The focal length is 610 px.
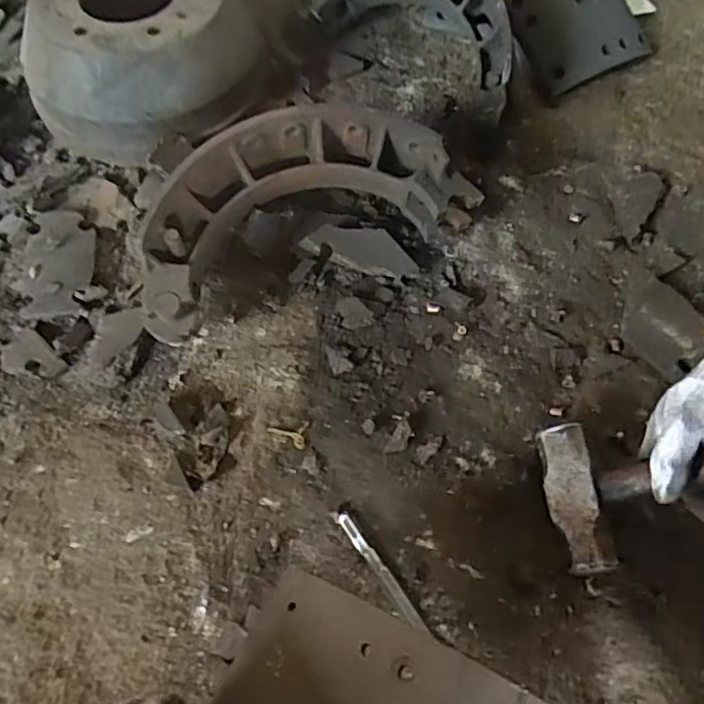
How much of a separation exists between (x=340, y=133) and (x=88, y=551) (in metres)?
0.486

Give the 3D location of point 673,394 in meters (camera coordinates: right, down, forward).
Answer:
(0.253, 0.033, 0.478)

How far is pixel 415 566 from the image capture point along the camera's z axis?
0.539 metres

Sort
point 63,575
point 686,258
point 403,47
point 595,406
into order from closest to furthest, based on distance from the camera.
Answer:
point 63,575
point 595,406
point 686,258
point 403,47

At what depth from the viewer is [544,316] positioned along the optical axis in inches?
26.08

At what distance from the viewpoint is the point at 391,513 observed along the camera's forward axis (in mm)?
560

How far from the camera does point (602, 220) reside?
72.8 centimetres

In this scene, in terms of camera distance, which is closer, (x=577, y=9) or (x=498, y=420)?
(x=498, y=420)

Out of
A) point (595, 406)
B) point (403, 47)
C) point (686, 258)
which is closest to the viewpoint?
point (595, 406)

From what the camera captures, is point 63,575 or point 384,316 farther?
point 384,316

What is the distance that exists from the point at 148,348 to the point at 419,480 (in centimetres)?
31.7

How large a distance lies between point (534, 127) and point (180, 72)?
45.4cm

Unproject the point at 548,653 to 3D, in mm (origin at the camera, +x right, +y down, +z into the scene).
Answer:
(162, 249, 512)

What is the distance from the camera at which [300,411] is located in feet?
2.001

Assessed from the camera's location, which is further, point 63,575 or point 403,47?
point 403,47

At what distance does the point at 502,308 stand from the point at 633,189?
24.3 centimetres

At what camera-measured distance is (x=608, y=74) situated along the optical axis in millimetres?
826

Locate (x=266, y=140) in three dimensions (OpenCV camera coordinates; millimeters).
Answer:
(-92, -228, 650)

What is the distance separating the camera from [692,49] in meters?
0.845

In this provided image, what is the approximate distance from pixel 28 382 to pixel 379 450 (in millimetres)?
372

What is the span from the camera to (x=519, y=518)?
56.1 centimetres

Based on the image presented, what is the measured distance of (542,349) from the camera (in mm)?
638

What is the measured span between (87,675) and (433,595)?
29.2 centimetres
